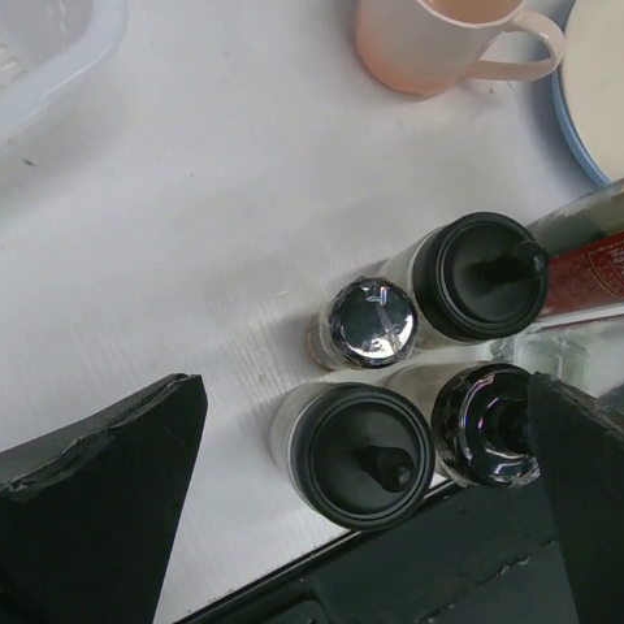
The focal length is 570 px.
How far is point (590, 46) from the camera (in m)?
0.415
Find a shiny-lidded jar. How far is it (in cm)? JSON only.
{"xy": [469, 397], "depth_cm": 25.5}
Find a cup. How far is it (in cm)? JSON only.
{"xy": [424, 39], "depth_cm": 31.9}
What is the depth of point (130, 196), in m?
0.331
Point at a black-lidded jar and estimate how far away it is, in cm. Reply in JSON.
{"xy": [351, 445], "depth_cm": 23.8}
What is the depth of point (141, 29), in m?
0.343
